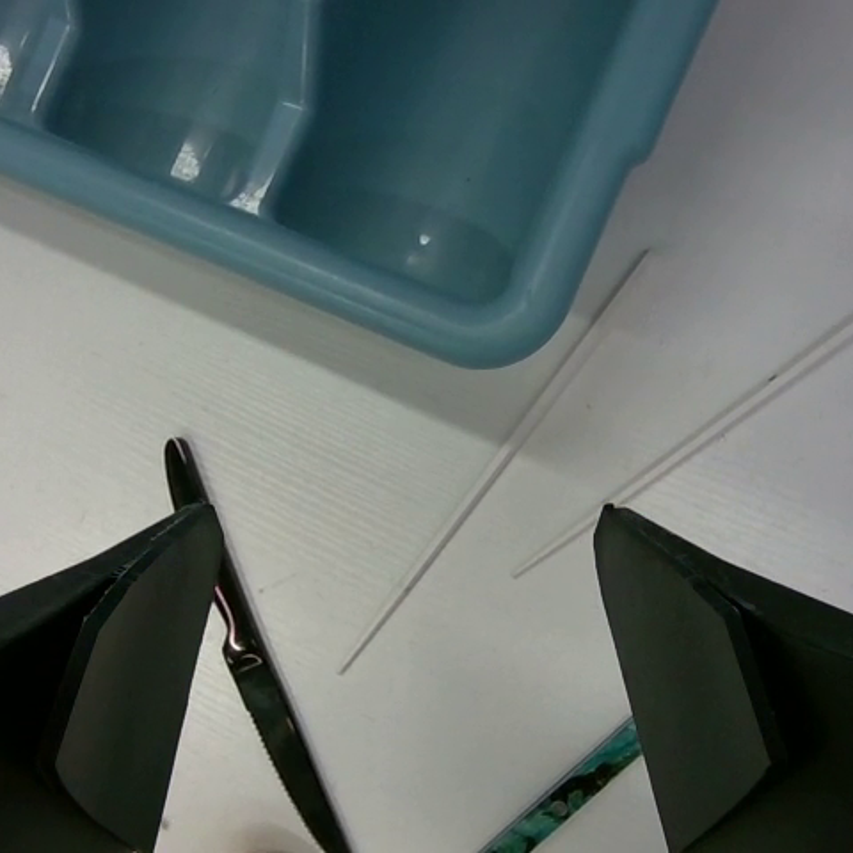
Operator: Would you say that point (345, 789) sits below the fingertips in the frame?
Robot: Yes.
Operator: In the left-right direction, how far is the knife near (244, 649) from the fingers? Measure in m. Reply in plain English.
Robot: To be in line with the knife near (244, 649), the fingertips should slide 0.074 m left.
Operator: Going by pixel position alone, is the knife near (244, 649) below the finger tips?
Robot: Yes.
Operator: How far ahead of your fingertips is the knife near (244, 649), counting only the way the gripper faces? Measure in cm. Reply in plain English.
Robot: Only counting the approach direction, the knife near (244, 649) is forward of the fingertip plane by 5.2 cm.
